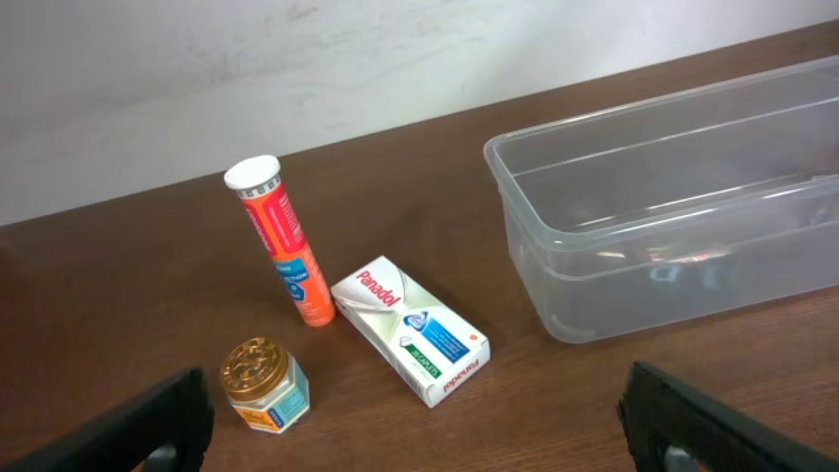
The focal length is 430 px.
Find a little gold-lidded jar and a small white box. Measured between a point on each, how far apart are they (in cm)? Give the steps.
Little gold-lidded jar: pixel (264, 379), depth ≈ 24.3 cm
Small white box: pixel (433, 346), depth ≈ 26.7 cm
Offset in the image plane ≈ 9.8 cm
Depth offset = 26.7 - 24.3 = 2.4 cm
Distance = √(offset in the image plane² + depth offset²) = √(9.8² + 2.4²) = 10.1 cm
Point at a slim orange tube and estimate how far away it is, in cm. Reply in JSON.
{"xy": [252, 177], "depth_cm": 25.5}
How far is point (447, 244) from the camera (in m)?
0.382
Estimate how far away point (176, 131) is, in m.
0.582
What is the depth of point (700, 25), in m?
0.606
